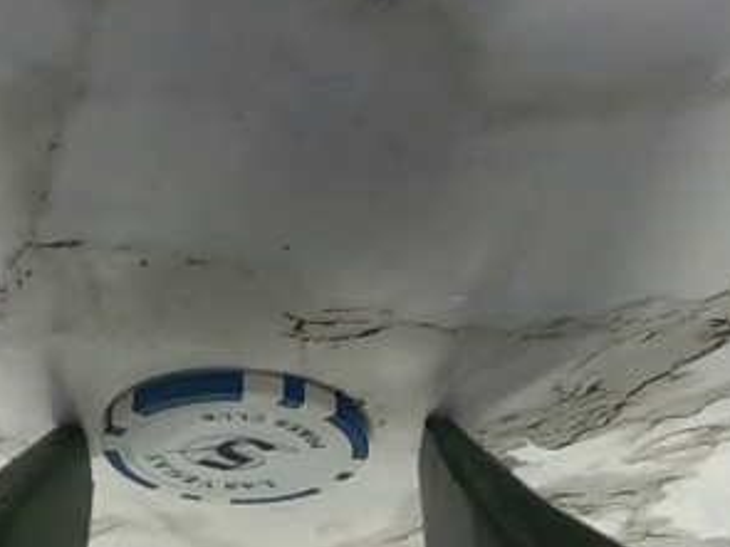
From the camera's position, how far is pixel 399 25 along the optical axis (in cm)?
8.3

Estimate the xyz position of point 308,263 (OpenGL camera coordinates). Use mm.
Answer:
(-7, 1, -111)

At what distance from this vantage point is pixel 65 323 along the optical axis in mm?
118

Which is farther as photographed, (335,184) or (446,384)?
(446,384)

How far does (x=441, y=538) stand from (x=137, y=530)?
7.6cm

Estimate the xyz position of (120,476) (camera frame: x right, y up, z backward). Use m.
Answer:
(-0.041, -0.034, -0.158)

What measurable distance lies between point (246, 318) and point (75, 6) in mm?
50

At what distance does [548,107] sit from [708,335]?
0.051 meters

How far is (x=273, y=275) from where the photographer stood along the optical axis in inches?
4.42

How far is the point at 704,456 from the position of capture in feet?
0.524

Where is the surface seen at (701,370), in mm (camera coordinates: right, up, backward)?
(46, -13, -135)

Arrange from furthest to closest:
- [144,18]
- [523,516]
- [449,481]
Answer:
1. [449,481]
2. [523,516]
3. [144,18]

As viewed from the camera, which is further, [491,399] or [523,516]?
[491,399]

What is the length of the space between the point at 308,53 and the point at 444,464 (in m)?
0.061

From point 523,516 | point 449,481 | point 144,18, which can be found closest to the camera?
point 144,18

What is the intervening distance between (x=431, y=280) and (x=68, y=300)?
0.043 meters

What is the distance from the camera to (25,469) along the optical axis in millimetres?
118

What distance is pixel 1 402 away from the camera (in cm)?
13.5

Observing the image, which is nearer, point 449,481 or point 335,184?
point 335,184

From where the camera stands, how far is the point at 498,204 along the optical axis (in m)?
0.103

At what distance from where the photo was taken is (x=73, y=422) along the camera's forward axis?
0.463 feet

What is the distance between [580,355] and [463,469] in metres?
0.024

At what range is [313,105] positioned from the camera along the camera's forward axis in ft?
0.296
